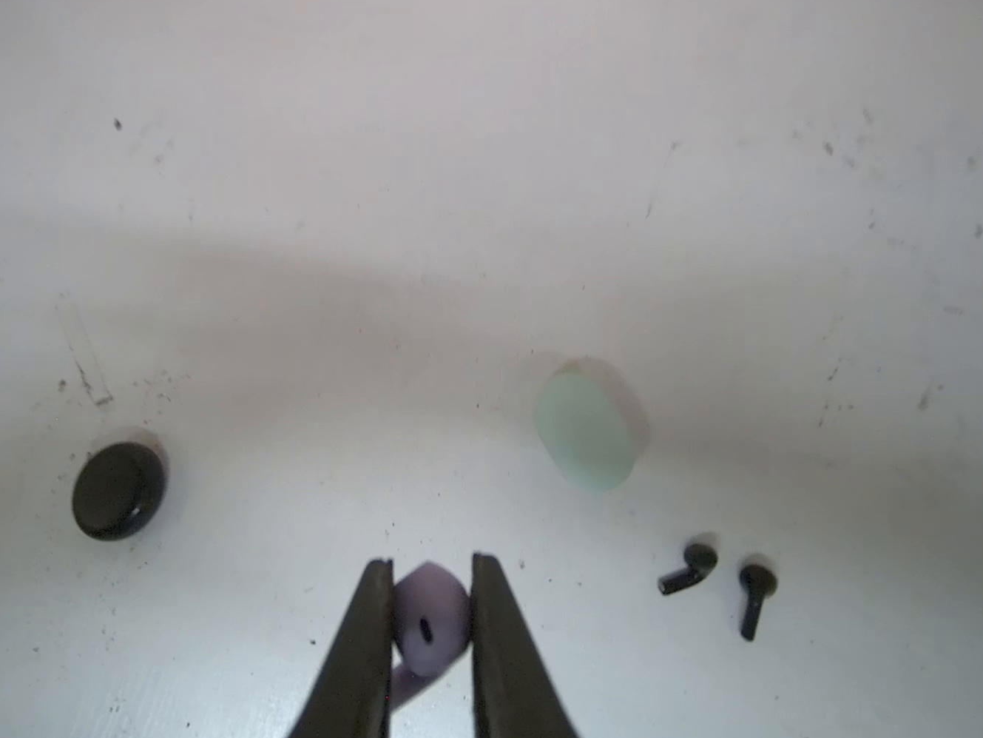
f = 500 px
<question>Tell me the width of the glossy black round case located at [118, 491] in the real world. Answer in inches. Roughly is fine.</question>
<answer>2 inches.</answer>
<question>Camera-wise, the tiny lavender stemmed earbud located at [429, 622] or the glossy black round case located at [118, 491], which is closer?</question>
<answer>The tiny lavender stemmed earbud.</answer>
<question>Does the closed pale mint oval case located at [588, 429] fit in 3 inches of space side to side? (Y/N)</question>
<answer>Y.</answer>
